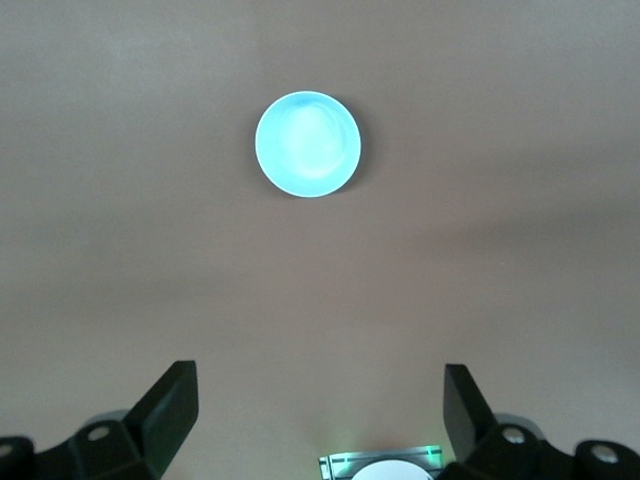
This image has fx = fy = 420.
How far does the TCP still need to travel forward to reach the level of the blue bowl at (307, 140)? (Unit: centimetres) Answer: 37.0
Relative to the gripper, how far over to the left or right is the blue bowl at (307, 140)? (Unit: centimetres) Answer: left 4.1
Determine the vertical component, in the gripper camera image, of the blue bowl at (307, 140)'s offset from the gripper's pointing line. (Unit: centimetres) Answer: up 11.4
